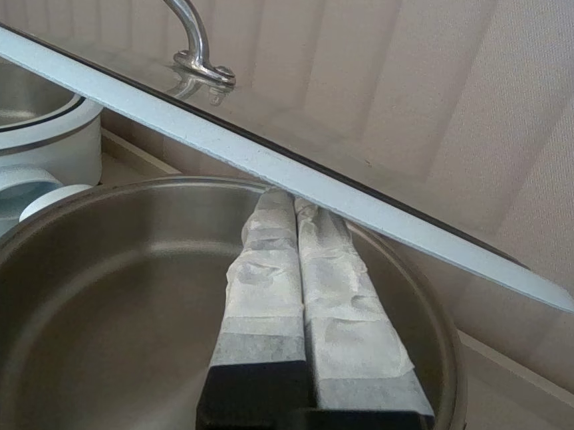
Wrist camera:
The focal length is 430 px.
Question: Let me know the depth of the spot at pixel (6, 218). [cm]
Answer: 38.8 centimetres

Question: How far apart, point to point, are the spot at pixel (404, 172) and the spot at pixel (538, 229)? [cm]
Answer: 12.4 centimetres

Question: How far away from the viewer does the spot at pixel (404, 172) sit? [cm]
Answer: 42.8 centimetres

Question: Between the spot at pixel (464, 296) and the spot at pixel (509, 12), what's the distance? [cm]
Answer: 25.8 centimetres

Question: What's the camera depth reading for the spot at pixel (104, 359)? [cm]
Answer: 33.0 centimetres

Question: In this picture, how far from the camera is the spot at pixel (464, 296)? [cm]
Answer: 43.8 centimetres

